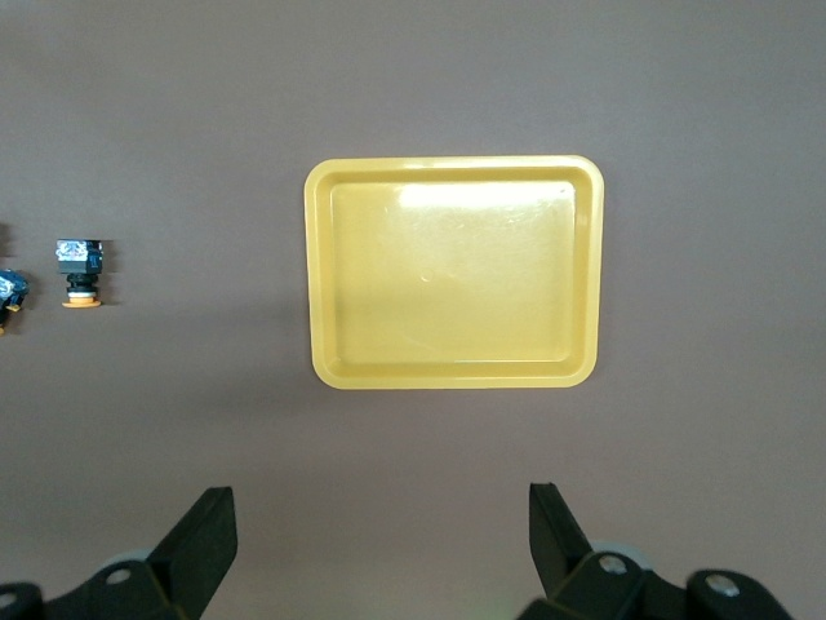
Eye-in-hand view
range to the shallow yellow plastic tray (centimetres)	59.2
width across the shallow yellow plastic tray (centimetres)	33.2
